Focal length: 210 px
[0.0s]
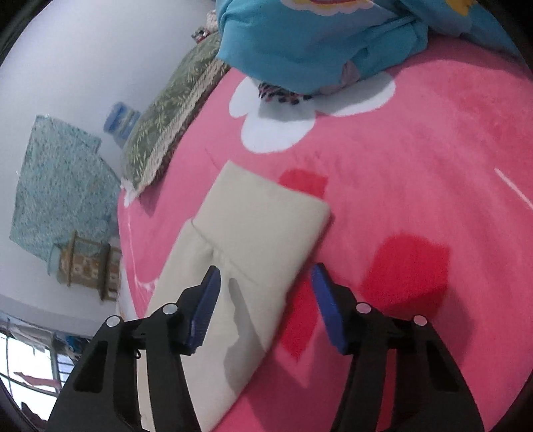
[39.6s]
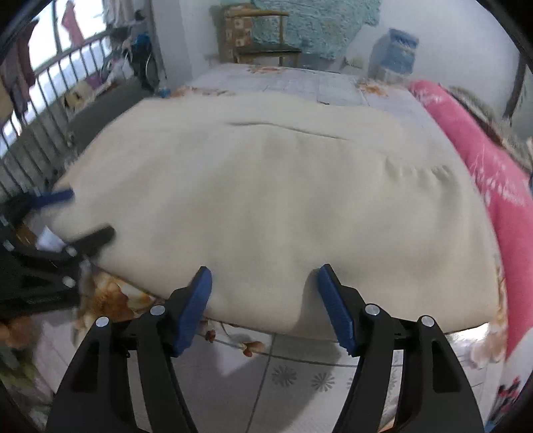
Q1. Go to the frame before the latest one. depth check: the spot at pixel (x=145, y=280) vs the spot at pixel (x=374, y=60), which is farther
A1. Farther: the spot at pixel (x=145, y=280)

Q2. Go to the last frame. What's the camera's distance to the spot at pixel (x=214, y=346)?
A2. Close to 11.1 cm.

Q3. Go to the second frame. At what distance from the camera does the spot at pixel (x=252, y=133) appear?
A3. It's about 16.2 cm away.

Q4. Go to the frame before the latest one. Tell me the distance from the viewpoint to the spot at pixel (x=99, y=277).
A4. I'd say 112.9 cm.

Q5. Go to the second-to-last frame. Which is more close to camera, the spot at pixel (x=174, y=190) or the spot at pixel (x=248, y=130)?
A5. The closer one is the spot at pixel (x=248, y=130).

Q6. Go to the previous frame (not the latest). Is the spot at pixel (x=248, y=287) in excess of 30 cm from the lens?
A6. no

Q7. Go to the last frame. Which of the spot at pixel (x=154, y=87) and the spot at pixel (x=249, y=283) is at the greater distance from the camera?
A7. The spot at pixel (x=154, y=87), I'd say.

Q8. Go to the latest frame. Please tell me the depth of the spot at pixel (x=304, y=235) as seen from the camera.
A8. Its depth is about 13.0 cm.

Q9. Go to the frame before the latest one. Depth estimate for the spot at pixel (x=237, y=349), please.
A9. About 11.4 cm.

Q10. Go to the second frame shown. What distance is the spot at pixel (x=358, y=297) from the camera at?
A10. I'd estimate 8.3 cm.

